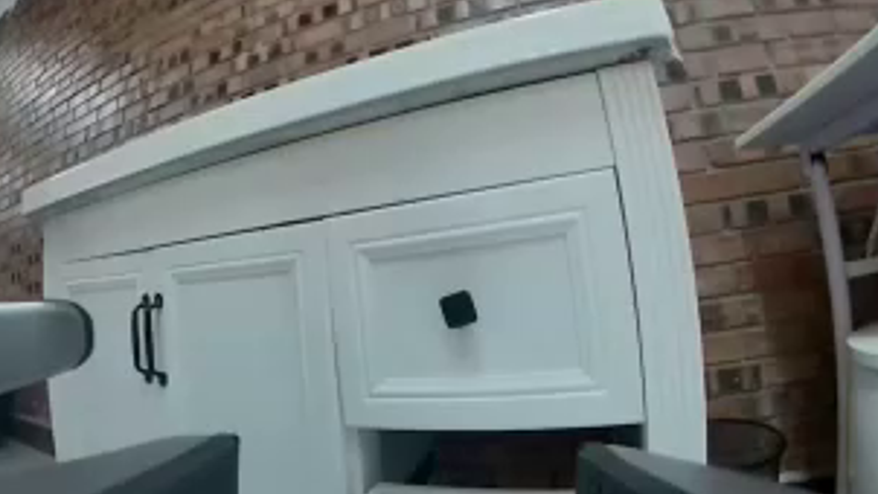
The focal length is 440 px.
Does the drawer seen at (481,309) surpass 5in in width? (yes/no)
yes
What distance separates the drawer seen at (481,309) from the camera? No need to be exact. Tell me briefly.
Roughly 15in from the viewpoint.
